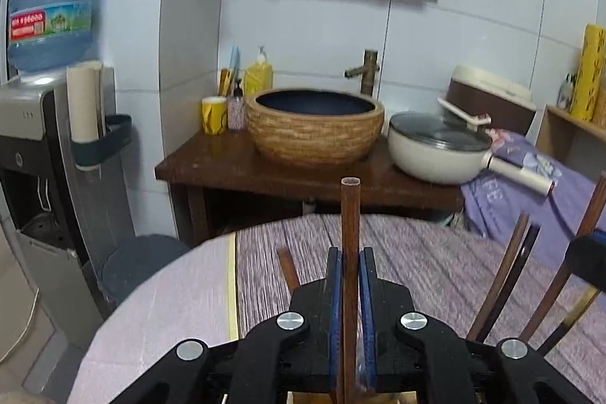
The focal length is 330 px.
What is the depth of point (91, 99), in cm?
51.9
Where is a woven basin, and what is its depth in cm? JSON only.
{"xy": [314, 127], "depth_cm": 72.8}
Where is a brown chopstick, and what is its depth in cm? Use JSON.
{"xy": [348, 234], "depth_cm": 11.7}
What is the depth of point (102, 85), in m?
0.542
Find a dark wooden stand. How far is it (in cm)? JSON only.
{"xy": [295, 170], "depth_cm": 80.2}
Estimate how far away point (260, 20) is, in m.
1.009
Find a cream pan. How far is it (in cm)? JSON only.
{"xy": [434, 149], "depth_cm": 73.6}
